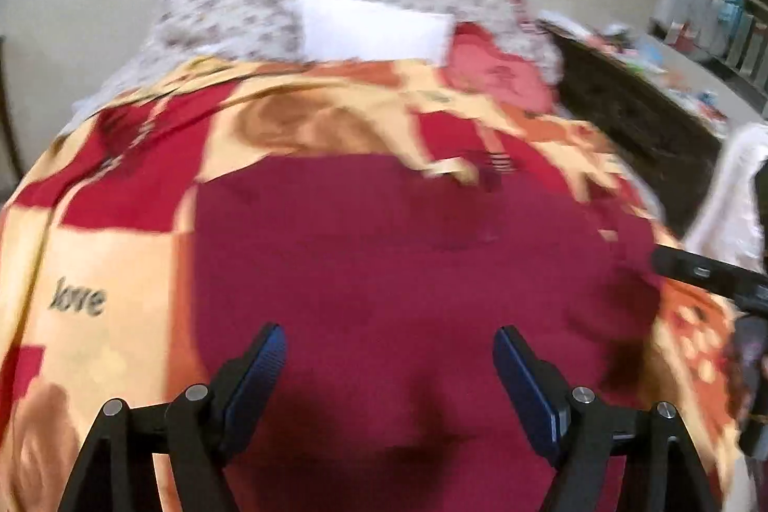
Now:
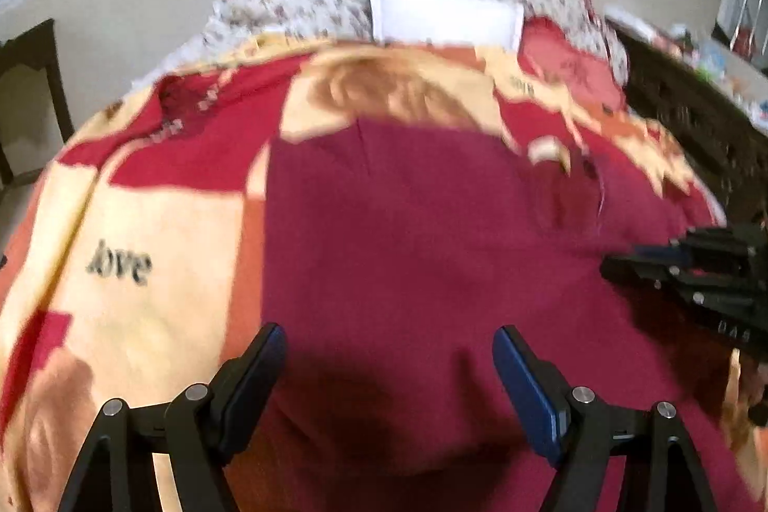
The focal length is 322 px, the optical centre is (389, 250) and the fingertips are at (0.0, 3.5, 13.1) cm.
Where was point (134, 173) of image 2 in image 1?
[81, 213]
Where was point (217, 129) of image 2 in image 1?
[150, 167]
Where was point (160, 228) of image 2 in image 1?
[107, 266]
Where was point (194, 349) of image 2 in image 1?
[145, 371]
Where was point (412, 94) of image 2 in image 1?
[325, 119]
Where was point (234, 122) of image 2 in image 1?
[164, 159]
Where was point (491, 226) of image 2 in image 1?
[394, 245]
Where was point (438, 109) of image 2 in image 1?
[349, 133]
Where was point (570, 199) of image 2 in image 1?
[466, 213]
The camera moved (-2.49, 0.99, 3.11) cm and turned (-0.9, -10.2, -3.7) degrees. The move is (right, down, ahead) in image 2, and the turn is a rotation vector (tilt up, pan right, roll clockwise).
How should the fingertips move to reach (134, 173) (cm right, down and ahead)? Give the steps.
Same point in image 1: (81, 213)
Lens distortion: too large to triangulate
Depth by eye ≈ 17.4 cm
Right of the camera ≈ -18.5 cm
Down from the camera ≈ -5.6 cm
From the fingertips = (right, down, depth) - fingertips = (-18.5, -5.6, 17.4) - (0.0, 3.5, 13.1) = (-18.5, -9.1, 4.3) cm
Is that point where the fingertips would close? no
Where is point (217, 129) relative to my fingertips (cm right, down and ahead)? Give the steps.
Same point in image 1: (150, 167)
Lens distortion: too large to triangulate
Depth by eye ≈ 23.7 cm
Right of the camera ≈ -15.0 cm
Down from the camera ≈ -10.5 cm
From the fingertips = (right, down, depth) - fingertips = (-15.0, -10.5, 23.7) - (0.0, 3.5, 13.1) = (-15.0, -14.0, 10.6) cm
Is that point where the fingertips would close? no
